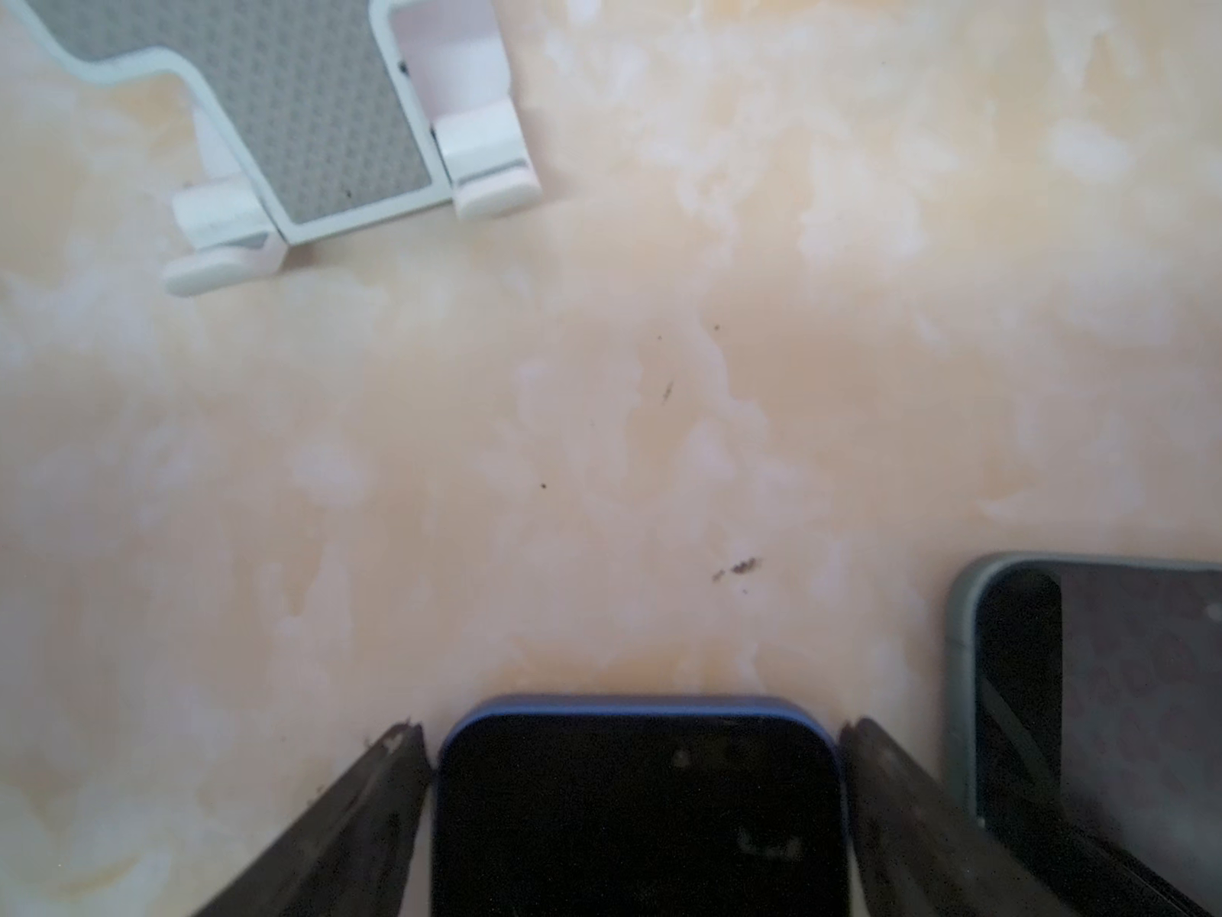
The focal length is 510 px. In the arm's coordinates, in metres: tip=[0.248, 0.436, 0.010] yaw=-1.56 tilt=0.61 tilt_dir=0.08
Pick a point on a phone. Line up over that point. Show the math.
Phone: at (604, 804)
Where the gripper would land: (622, 754)
Gap right in the picture ≈ -0.003 m
Gap up in the picture ≈ -0.007 m
Picture right, in the arm's axes = (cos(yaw), sin(yaw)) = (cos(-1.56), sin(-1.56)) = (0.011, -1.000)
Picture up, in the arm's axes = (-sin(yaw), cos(yaw)) = (1.000, 0.011)
Move = gap right * picture right + gap up * picture up = -0.003 * (0.011, -1.000) + (-0.007) * (1.000, 0.011) = (-0.007, 0.003) m
New position = tip + move = (0.248, 0.436) + (-0.007, 0.003) = (0.241, 0.439) m
Length of the move = sqrt((-0.007)^2 + 0.003^2) = 0.008 m
Lined up to begin with (within 0.02 m)? 0.008 < 0.02, so yes
